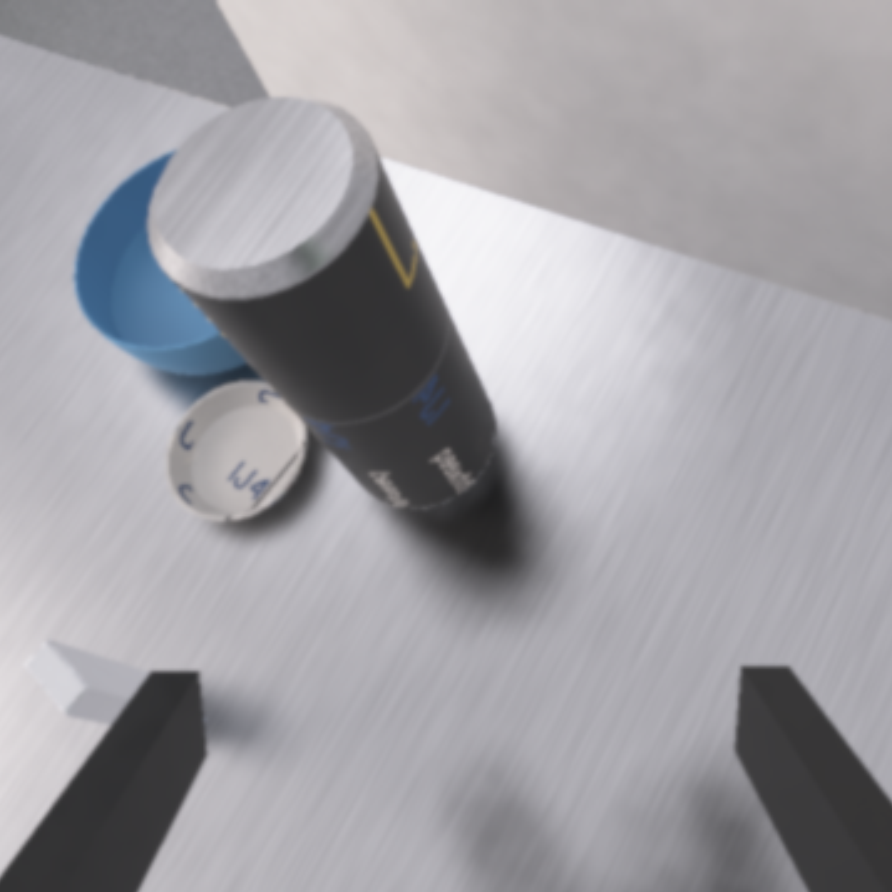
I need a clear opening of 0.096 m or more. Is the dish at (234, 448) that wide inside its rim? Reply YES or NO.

NO.

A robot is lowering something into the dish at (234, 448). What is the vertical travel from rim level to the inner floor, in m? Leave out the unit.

0.008

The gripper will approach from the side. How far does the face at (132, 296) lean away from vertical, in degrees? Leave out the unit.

90

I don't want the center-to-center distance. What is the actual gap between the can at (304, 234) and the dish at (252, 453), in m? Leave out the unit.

0.013

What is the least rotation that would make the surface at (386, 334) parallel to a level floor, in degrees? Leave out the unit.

90

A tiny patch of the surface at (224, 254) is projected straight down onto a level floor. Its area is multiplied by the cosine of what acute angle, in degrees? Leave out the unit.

0

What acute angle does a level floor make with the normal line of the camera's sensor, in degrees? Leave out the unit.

61

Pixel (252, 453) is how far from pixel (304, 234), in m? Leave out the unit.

0.153

